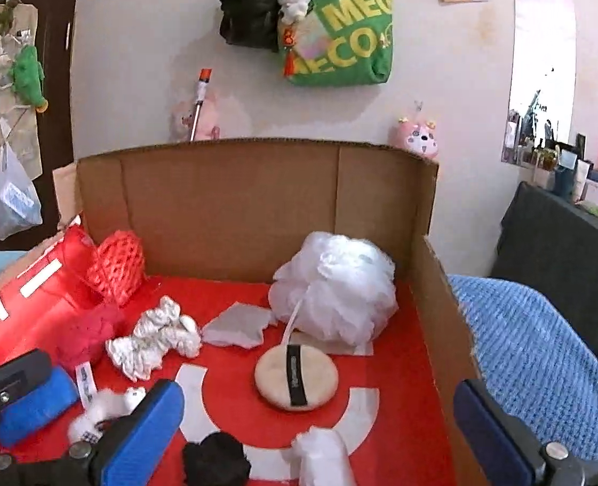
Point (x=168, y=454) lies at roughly 141 mm from the camera.
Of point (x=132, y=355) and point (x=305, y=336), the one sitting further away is point (x=305, y=336).
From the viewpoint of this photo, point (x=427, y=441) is 148 mm away.
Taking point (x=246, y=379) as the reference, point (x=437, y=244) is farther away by 934 mm.
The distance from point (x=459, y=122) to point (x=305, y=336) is 1013 mm.
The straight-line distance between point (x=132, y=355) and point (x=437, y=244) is 1135 mm.
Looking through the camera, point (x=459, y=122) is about 956 mm away.
